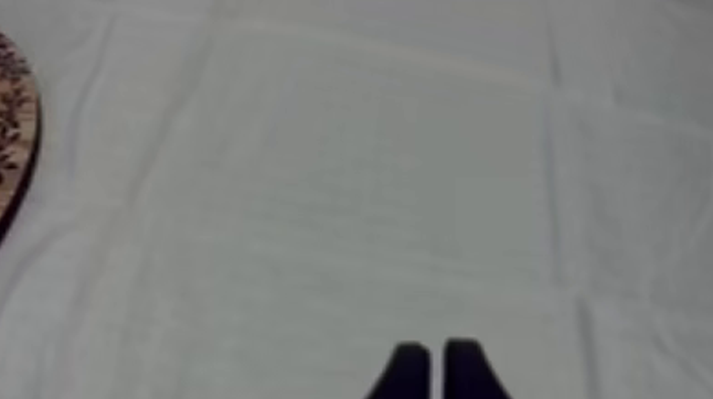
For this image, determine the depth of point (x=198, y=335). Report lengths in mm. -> Its depth is about 306 millimetres.
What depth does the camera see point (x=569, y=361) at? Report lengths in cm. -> The depth is 31.8 centimetres.
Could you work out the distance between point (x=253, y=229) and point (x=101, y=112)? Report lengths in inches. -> ~5.1 inches
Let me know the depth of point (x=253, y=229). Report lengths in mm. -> It's about 354 millimetres away.
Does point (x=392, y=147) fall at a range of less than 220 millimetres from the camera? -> No
